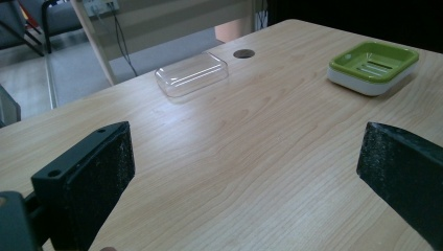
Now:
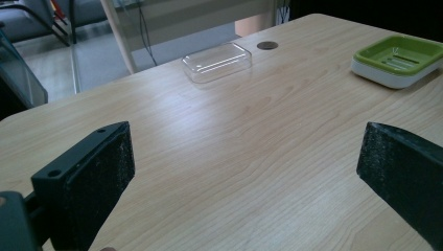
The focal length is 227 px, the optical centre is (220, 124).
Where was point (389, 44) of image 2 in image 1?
[362, 50]
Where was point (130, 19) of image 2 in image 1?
[105, 27]
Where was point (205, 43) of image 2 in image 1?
[186, 49]
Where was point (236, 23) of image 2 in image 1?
[216, 28]
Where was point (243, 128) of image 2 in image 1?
[220, 145]
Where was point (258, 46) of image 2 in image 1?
[234, 55]
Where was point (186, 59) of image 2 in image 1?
[160, 71]
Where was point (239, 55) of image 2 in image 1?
[215, 66]
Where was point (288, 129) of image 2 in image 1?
[266, 144]
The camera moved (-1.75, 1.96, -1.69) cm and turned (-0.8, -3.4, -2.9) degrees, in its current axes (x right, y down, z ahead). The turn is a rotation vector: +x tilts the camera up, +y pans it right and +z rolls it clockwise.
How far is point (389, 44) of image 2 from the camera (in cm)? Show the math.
Same point in image 1: (362, 50)
Lens distortion: small
With the camera's turn undone = (362, 50) rotated by (0.8, 3.4, 2.9) degrees = (386, 51)
Disparity in y = 51 - 44 = 7 px, too small to triangulate
Depth by eye ~ 43.0 cm
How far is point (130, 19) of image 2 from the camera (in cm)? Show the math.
Same point in image 1: (105, 27)
Lens distortion: small
With the camera's turn undone = (105, 27) rotated by (0.8, 3.4, 2.9) degrees = (126, 21)
Disparity in x = 126 - 130 = -4 px, too small to triangulate
Depth by eye ~ 137.3 cm
